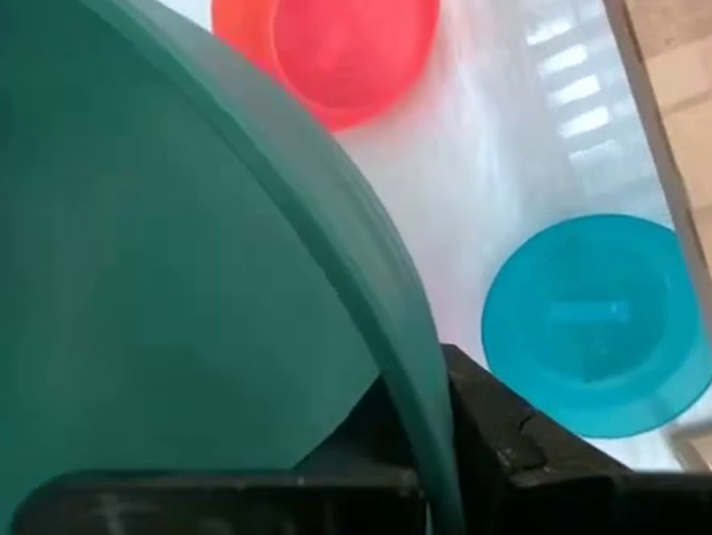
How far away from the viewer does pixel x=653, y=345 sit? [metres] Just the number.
0.292

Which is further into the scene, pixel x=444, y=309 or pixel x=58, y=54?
pixel x=444, y=309

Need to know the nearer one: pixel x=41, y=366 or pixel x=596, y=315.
pixel x=41, y=366

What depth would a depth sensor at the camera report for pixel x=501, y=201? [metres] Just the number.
0.318

